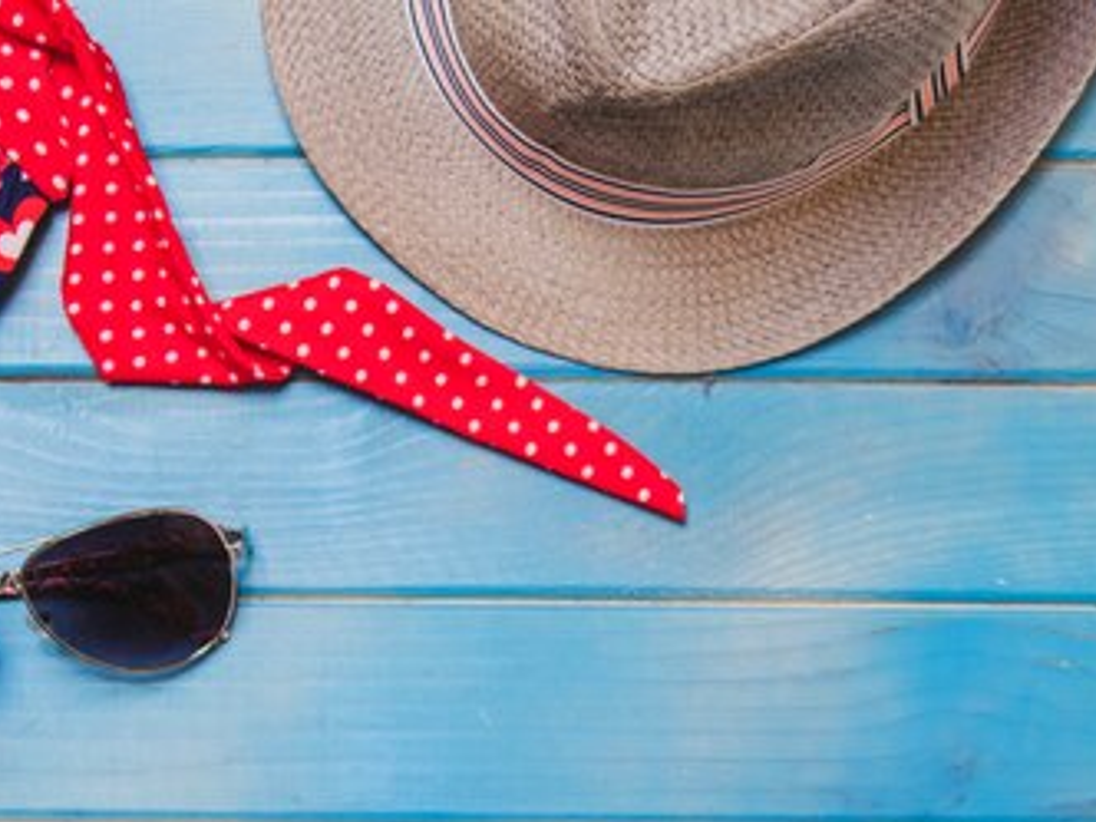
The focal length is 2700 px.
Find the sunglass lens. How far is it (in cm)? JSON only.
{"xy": [137, 589], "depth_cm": 78.7}
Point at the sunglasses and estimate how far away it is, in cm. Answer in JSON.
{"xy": [61, 592], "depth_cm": 78.9}
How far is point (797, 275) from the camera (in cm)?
78.0
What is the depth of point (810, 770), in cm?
80.6
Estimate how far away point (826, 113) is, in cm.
70.7
